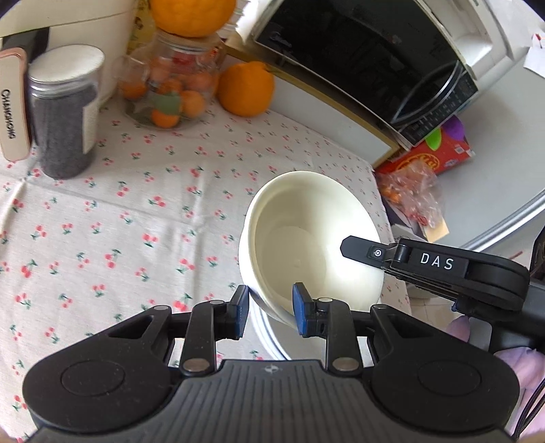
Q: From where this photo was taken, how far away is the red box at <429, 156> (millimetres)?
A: About 698mm
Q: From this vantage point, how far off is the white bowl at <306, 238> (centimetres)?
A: About 20.1cm
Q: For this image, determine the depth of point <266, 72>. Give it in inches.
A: About 13.6in
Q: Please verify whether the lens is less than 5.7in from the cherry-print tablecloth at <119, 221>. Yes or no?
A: No
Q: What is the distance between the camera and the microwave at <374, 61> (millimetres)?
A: About 360mm
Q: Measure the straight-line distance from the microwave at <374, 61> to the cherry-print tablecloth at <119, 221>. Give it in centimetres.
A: About 47.7cm
